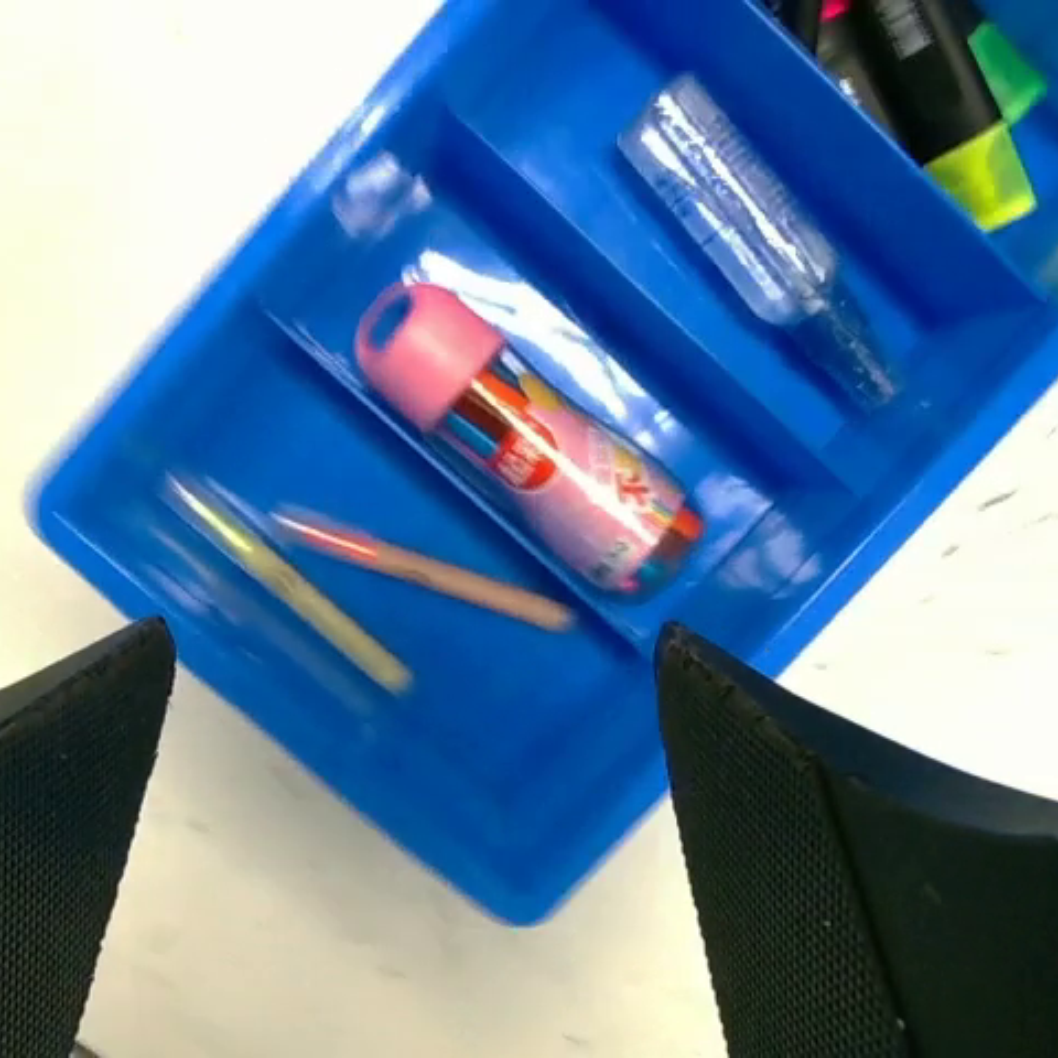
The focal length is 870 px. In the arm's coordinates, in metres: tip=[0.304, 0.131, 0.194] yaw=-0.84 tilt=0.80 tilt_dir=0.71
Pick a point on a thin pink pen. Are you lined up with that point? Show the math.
Thin pink pen: at (426, 569)
Where the gripper would land if it went straight down: (423, 541)
Gap right in the picture ≈ 0.001 m
Gap up in the picture ≈ -0.010 m
Picture right, in the arm's axes = (cos(yaw), sin(yaw)) = (cos(-0.84), sin(-0.84)) = (0.667, -0.745)
Picture up, in the arm's axes = (-sin(yaw), cos(yaw)) = (0.745, 0.667)
Move = gap right × picture right + gap up × picture up = 0.001 × (0.667, -0.745) + (-0.010) × (0.745, 0.667) = (-0.007, -0.007) m
Target = tip + move = (0.304, 0.131) + (-0.007, -0.007) = (0.297, 0.124) m
Length of the move = √((-0.007)² + (-0.007)²) = 0.010 m
Lined up (within 0.02 m)? 0.010 < 0.02, so yes
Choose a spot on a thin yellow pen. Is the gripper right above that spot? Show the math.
Thin yellow pen: at (294, 585)
Where the gripper would land if it went straight down: (423, 541)
Gap right in the picture ≈ -0.049 m
Gap up in the picture ≈ -0.015 m
Picture right, in the arm's axes = (cos(yaw), sin(yaw)) = (cos(-0.84), sin(-0.84)) = (0.667, -0.745)
Picture up, in the arm's axes = (-sin(yaw), cos(yaw)) = (0.745, 0.667)
Move = gap right × picture right + gap up × picture up = -0.049 × (0.667, -0.745) + (-0.015) × (0.745, 0.667) = (-0.044, 0.027) m
Target = tip + move = (0.304, 0.131) + (-0.044, 0.027) = (0.260, 0.158) m
Length of the move = √((-0.044)² + 0.027²) = 0.052 m
Lined up (within 0.02 m)? 0.052 ≥ 0.02, so no
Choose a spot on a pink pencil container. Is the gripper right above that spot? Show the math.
Pink pencil container: at (525, 441)
Where the gripper would land if it went straight down: (423, 541)
Gap right in the picture ≈ 0.033 m
Gap up in the picture ≈ 0.037 m
Picture right, in the arm's axes = (cos(yaw), sin(yaw)) = (cos(-0.84), sin(-0.84)) = (0.667, -0.745)
Picture up, in the arm's axes = (-sin(yaw), cos(yaw)) = (0.745, 0.667)
Move = gap right × picture right + gap up × picture up = 0.033 × (0.667, -0.745) + 0.037 × (0.745, 0.667) = (0.050, 0.000) m
Target = tip + move = (0.304, 0.131) + (0.050, 0.000) = (0.354, 0.131) m
Length of the move = √(0.050² + 0.000²) = 0.050 m
Lined up (within 0.02 m)? 0.050 ≥ 0.02, so no
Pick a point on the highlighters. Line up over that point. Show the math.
Highlighters: at (944, 100)
Where the gripper would land if it went straight down: (423, 541)
Gap right in the picture ≈ 0.175 m
Gap up in the picture ≈ 0.155 m
Picture right, in the arm's axes = (cos(yaw), sin(yaw)) = (cos(-0.84), sin(-0.84)) = (0.667, -0.745)
Picture up, in the arm's axes = (-sin(yaw), cos(yaw)) = (0.745, 0.667)
Move = gap right × picture right + gap up × picture up = 0.175 × (0.667, -0.745) + 0.155 × (0.745, 0.667) = (0.232, -0.027) m
Target = tip + move = (0.304, 0.131) + (0.232, -0.027) = (0.536, 0.104) m
Length of the move = √(0.232² + (-0.027)²) = 0.234 m
Lined up already (within 0.02 m)? 0.234 ≥ 0.02, so no
